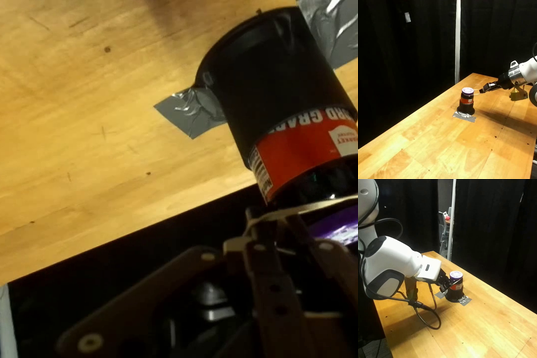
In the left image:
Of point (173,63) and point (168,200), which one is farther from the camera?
point (168,200)
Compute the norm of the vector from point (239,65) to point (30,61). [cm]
around 12.2 centimetres
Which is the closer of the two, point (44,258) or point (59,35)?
point (59,35)
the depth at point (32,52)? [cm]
around 20.0 centimetres
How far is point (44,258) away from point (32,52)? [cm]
around 38.7 centimetres
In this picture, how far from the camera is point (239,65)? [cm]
around 22.9 centimetres
